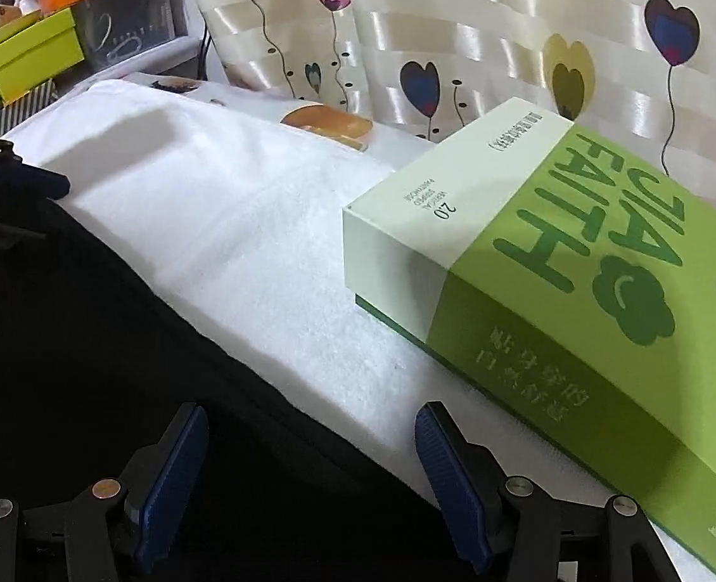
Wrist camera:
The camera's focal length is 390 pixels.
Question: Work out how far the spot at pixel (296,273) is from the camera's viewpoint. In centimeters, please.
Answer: Roughly 15.2 cm.

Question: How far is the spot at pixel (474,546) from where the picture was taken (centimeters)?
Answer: Roughly 6.7 cm.

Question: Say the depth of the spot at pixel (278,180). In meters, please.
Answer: Maybe 0.193 m.

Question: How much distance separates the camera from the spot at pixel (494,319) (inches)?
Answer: It's about 3.7 in away.

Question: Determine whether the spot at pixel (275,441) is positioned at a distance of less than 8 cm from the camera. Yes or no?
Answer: no

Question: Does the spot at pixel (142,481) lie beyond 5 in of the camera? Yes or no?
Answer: no

